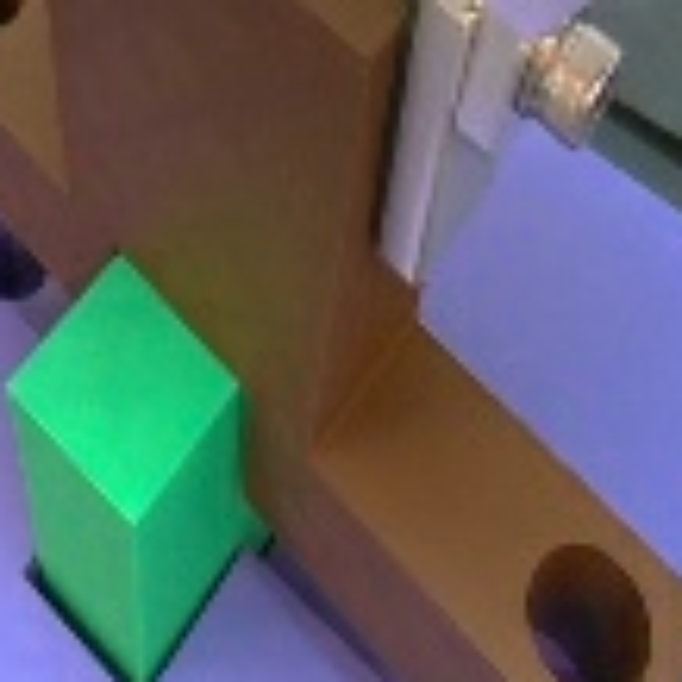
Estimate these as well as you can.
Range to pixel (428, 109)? 0.113 metres.
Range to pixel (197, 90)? 0.130 metres.
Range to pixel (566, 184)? 0.272 metres.
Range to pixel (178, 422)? 0.161 metres.
